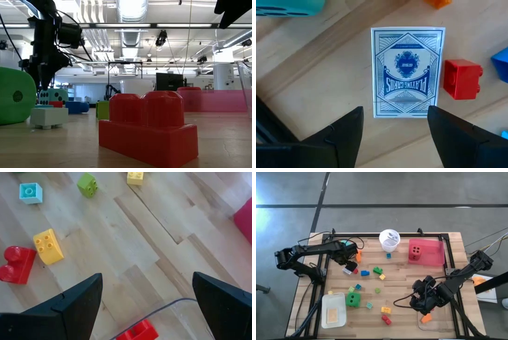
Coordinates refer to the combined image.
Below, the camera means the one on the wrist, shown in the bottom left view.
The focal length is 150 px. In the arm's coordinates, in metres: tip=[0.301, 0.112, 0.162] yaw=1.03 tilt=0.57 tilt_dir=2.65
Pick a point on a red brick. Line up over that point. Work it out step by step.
Red brick: at (15, 265)
Spot straight below the gripper: (145, 285)
Error right in the image ~ -0.219 m
Error up in the image ~ 0.030 m
Image right, in the arm's axes = (cos(yaw), sin(yaw)) = (cos(1.03), sin(1.03)) = (0.515, 0.857)
Image up, in the arm's axes = (-sin(yaw), cos(yaw)) = (-0.857, 0.515)
Move = error right * image right + error up * image up = -0.219 * (0.515, 0.857) + 0.030 * (-0.857, 0.515) = (-0.138, -0.172) m
New position = tip + move = (0.301, 0.112) + (-0.138, -0.172) = (0.163, -0.060) m
Distance to move = sqrt((-0.138)**2 + (-0.172)**2) = 0.221 m
Lined up before moving (within 0.02 m)? 0.221 >= 0.02, so no
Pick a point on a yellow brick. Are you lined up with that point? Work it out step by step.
Yellow brick: at (47, 246)
Spot straight below the gripper: (145, 285)
Error right in the image ~ -0.172 m
Error up in the image ~ 0.065 m
Image right, in the arm's axes = (cos(yaw), sin(yaw)) = (cos(1.03), sin(1.03)) = (0.515, 0.857)
Image up, in the arm's axes = (-sin(yaw), cos(yaw)) = (-0.857, 0.515)
Move = error right * image right + error up * image up = -0.172 * (0.515, 0.857) + 0.065 * (-0.857, 0.515) = (-0.144, -0.114) m
New position = tip + move = (0.301, 0.112) + (-0.144, -0.114) = (0.157, -0.002) m
Distance to move = sqrt((-0.144)**2 + (-0.114)**2) = 0.184 m
Lined up (within 0.02 m)? 0.184 >= 0.02, so no
